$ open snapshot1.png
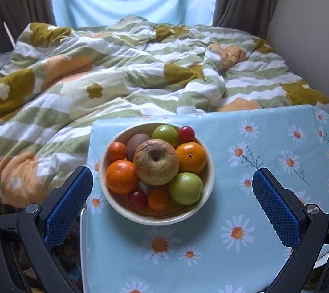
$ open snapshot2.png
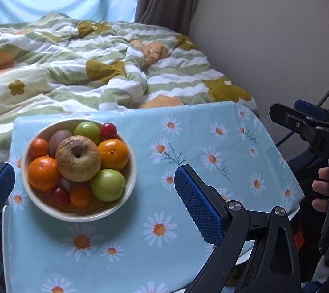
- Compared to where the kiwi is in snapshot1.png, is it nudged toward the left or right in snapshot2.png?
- Left
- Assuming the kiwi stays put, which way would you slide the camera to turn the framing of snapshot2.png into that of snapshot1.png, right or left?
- Left
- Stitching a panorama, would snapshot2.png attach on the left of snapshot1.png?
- No
